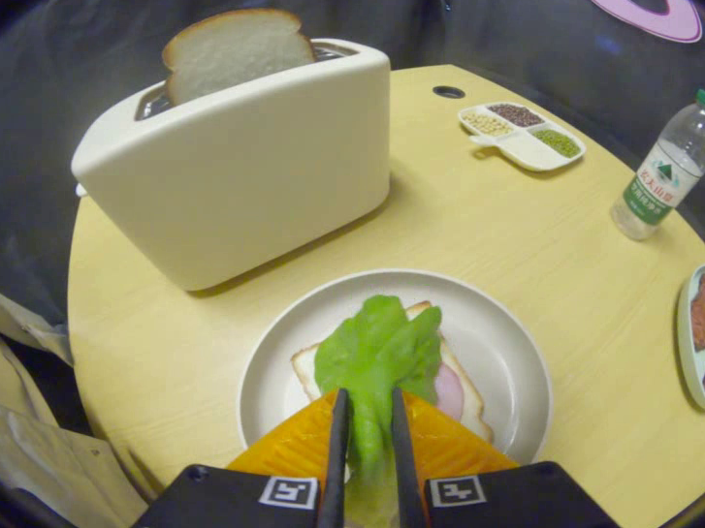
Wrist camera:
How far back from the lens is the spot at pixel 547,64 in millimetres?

400 mm.

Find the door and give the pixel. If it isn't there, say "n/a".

n/a

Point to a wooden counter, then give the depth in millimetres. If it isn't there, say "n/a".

523,232, 270 mm

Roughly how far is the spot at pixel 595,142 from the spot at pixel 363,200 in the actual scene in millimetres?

420 mm.

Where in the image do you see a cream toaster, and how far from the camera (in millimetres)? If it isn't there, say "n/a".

241,183, 179 mm

